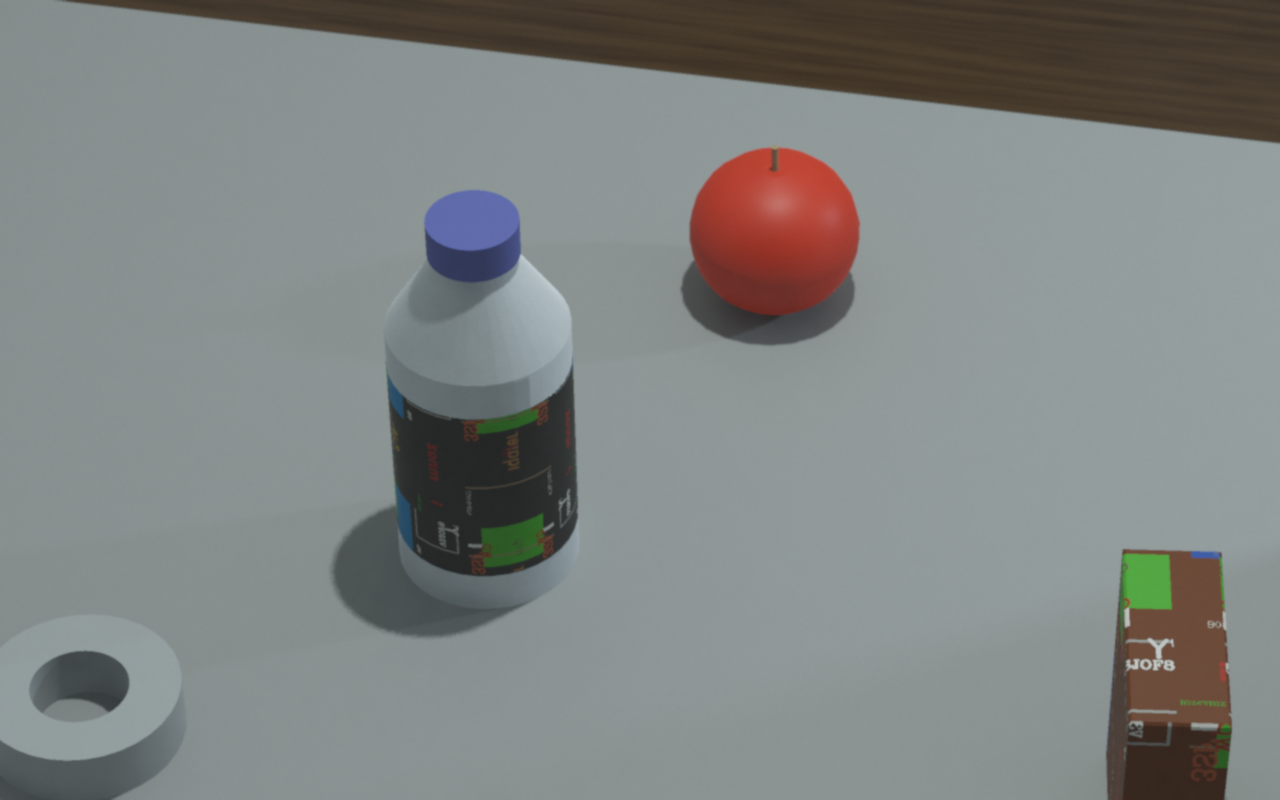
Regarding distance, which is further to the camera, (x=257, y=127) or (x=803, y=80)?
(x=803, y=80)

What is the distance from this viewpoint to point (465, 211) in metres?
1.362

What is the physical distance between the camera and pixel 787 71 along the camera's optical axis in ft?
9.086

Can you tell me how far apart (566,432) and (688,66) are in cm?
139.2

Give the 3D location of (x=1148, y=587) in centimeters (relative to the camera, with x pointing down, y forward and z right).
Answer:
(5.6, 130.3, 15.3)

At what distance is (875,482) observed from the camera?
58.01 inches

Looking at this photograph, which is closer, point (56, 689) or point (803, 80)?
point (56, 689)

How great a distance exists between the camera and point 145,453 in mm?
1490

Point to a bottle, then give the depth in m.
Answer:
(482,413), 1.373 m

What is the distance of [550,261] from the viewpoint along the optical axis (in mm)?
1564

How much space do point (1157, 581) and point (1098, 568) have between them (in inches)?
5.34

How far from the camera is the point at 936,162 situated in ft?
5.259

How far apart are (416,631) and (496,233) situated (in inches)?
5.85

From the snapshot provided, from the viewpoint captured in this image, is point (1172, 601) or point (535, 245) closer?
point (1172, 601)

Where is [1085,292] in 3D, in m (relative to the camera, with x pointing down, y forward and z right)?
(-0.038, 1.546, 0.159)

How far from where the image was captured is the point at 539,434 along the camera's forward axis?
1.388 meters

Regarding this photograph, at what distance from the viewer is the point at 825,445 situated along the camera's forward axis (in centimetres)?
148.8

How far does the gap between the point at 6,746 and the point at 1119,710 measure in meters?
0.349
